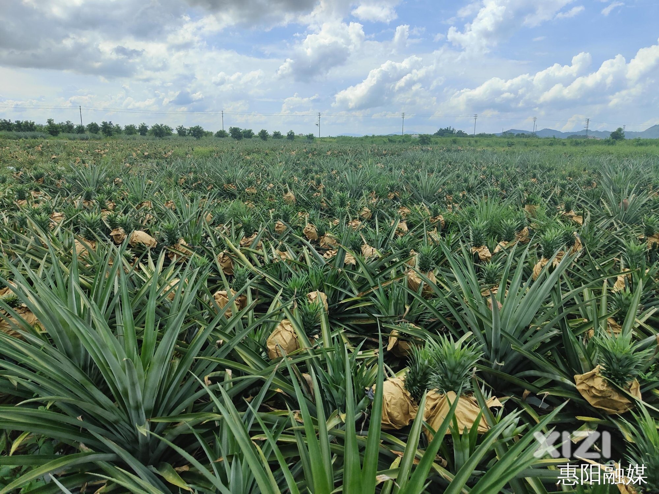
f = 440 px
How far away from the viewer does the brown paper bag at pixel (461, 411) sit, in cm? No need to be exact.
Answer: Approximately 132 centimeters
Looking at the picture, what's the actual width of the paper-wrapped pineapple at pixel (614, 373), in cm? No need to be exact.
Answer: Approximately 20 centimeters
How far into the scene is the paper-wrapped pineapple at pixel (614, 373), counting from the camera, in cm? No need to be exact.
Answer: Approximately 140 centimeters
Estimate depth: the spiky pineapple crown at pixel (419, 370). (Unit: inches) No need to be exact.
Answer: Approximately 54 inches
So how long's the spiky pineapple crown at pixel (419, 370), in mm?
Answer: Approximately 186 millimeters
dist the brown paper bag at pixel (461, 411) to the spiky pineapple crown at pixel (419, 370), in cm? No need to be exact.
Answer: Approximately 17 centimeters
